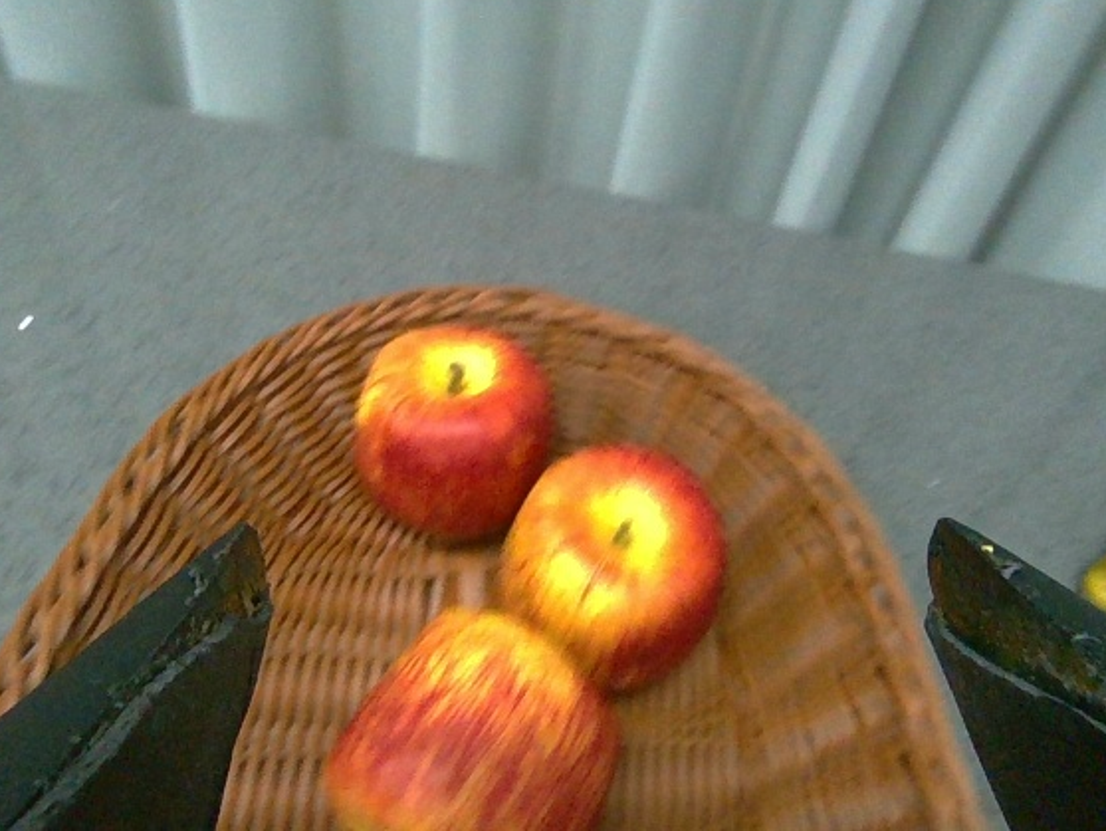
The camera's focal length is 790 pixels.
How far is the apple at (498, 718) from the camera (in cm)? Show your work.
Physical size ≈ 6.5 cm
Endpoints: (353, 718), (615, 718)
Size in pixels = 615 − 353 = 262 px
Distance from the camera = focal length × physical size ÷ size in pixels = 790 × 6.5 ÷ 262 = 19.6 cm
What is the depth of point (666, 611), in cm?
21.9
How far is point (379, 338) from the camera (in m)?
0.305
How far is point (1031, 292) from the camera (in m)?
0.490
